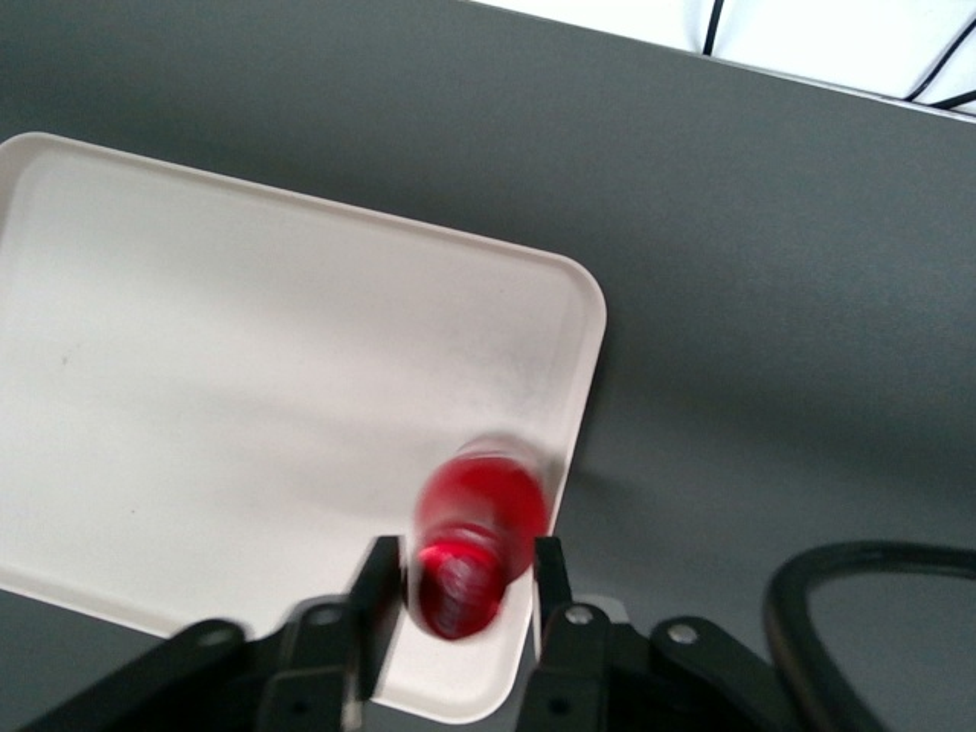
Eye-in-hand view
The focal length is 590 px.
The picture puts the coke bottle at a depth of 5.9 in.
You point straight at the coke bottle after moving 0.2 in right and 0.4 in up.
